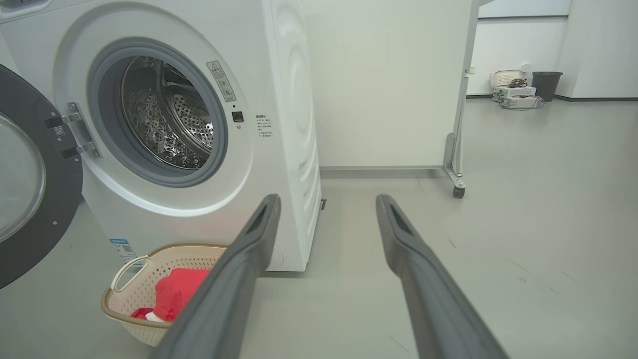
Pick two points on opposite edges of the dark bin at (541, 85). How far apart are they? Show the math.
Physical size: about 27.8 cm
Edges: (532, 85), (556, 86)
Size in the image = sqrt((556 - 532)^2 + (86 - 85)^2) = 24 px
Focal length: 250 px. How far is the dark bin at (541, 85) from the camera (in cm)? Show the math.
Depth = focal length * physical size / size in the image = 250 * 27.8 / 24 = 289.6 cm
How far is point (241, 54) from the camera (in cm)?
45.0
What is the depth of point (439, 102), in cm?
101.0
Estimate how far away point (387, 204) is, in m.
0.115
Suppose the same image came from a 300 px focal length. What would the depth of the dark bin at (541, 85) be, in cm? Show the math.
Depth = focal length * physical size / size in the image = 300 * 27.8 / 24 = 347.5 cm
